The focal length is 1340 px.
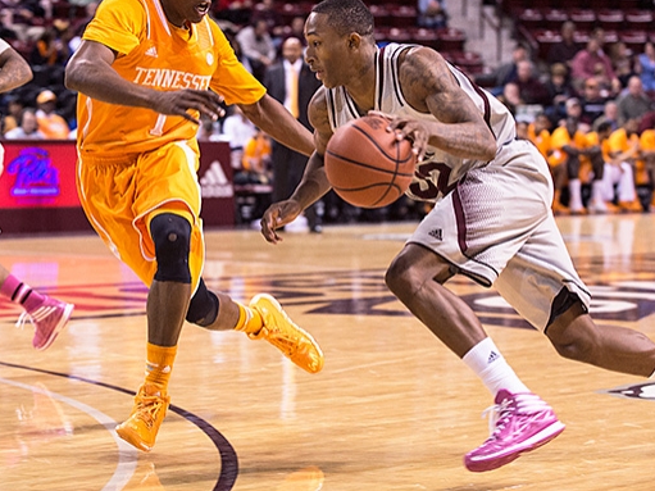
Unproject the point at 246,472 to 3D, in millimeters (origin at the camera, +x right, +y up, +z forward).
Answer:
(-233, -655, 3868)

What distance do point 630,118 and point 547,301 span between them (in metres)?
16.7

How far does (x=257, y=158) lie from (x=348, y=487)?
43.1 feet

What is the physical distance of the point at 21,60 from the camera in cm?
557

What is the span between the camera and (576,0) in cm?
2317

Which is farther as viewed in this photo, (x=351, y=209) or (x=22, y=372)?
(x=351, y=209)

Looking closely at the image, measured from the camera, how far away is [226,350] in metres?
6.36

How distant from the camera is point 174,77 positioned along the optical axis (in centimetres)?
455

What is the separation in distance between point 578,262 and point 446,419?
6346mm

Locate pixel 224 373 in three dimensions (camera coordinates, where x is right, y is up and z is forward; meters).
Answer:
(-0.43, -0.54, 5.67)

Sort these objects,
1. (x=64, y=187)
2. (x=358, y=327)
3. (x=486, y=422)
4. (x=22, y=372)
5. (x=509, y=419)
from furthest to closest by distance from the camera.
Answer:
1. (x=64, y=187)
2. (x=358, y=327)
3. (x=22, y=372)
4. (x=486, y=422)
5. (x=509, y=419)

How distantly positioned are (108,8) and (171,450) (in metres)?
1.44

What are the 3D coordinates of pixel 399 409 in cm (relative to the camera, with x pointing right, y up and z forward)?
(26, -59, 482)

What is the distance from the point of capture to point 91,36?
422 centimetres

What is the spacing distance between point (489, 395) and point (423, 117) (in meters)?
1.41

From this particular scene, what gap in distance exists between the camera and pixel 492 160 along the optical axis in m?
4.07

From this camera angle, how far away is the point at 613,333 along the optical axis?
408 centimetres

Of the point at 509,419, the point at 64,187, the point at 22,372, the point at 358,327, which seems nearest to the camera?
the point at 509,419

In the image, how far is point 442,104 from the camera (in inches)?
149

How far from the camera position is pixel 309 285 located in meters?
9.12

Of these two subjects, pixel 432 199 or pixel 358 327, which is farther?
pixel 358 327

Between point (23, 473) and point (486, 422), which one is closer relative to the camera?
point (23, 473)

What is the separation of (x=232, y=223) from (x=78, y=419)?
11412 mm
